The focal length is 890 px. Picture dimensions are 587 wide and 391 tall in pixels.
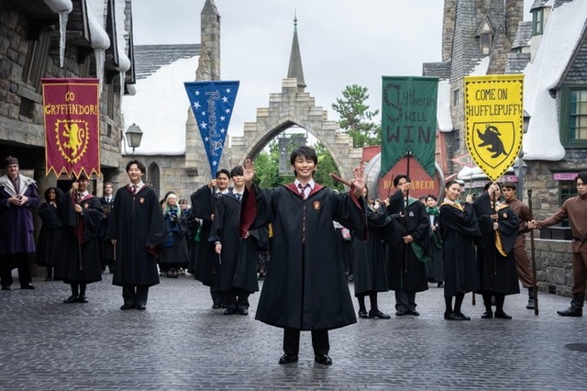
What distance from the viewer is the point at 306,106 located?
51750 millimetres

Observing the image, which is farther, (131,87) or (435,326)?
(131,87)

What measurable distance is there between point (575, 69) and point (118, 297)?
18.1 metres

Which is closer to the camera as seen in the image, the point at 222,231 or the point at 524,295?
the point at 222,231

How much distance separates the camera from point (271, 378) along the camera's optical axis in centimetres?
684

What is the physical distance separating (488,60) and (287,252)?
4401 centimetres

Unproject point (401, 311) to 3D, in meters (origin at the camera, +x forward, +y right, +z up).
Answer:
(11.80, 1.43, -1.54)

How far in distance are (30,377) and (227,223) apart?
5381mm

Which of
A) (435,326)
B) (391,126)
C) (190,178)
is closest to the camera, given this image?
(435,326)

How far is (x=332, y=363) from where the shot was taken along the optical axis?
7.61 meters

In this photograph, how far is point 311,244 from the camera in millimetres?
7574

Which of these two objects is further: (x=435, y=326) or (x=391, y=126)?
(x=391, y=126)

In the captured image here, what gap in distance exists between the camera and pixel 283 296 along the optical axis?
297 inches

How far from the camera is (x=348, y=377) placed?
22.7 ft

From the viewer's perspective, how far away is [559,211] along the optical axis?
12227mm

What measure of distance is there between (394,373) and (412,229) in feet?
16.2

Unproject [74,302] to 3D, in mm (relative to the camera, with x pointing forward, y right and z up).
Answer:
(12727, -3134, -1531)

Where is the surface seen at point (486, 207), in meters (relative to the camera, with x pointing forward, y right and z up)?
(11.83, 2.57, -0.16)

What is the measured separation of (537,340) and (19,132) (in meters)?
10.3

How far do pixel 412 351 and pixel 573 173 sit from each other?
20.4m

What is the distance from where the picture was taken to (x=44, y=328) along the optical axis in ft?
32.0

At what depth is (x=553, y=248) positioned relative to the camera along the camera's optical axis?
16.0 meters

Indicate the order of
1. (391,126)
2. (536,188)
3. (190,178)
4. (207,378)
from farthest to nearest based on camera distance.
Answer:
(190,178)
(536,188)
(391,126)
(207,378)
